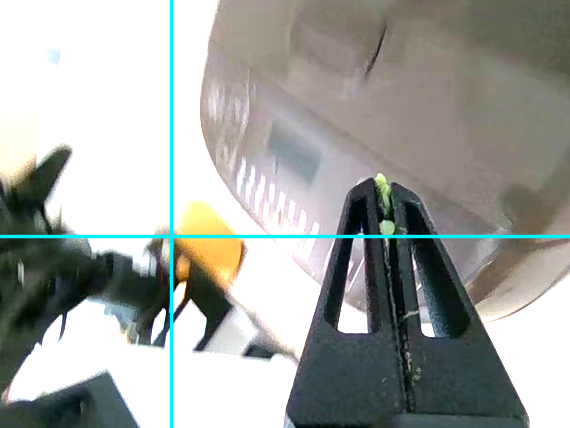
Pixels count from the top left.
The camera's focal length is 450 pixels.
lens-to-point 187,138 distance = 68 centimeters
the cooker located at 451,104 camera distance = 16 centimeters
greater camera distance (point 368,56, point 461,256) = point 368,56
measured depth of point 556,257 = 16 centimeters
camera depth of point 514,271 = 16 centimeters
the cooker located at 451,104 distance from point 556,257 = 7 centimeters
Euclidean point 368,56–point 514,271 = 11 centimeters
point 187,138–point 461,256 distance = 57 centimeters
